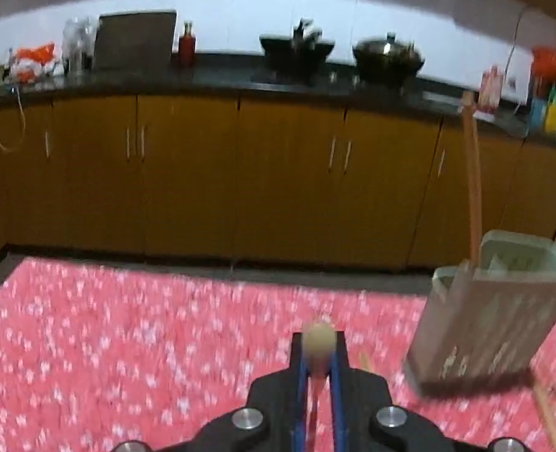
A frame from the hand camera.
What's the z-distance of the point at (168,6) from the camera?
=> Around 5.3 ft
Please identify which of the point at (445,149) and the point at (186,64) is nearest the camera.
=> The point at (445,149)
what's the real distance the point at (168,6) to the point at (270,182)
=> Around 3.6 ft
How far is the point at (411,9) from me, looking through this camera?
=> Around 5.3 ft
Give an estimate of the distance between the point at (438,364) and the point at (425,201).
=> Around 4.2 ft
Tell me how far into the scene the point at (270,182) sits, measured from the camera.
=> Around 4.7 ft
Along the viewing direction, how far away is the point at (438,364)?
=> Around 1.0 ft
distance camera the point at (425,201)
=> Around 4.9 ft
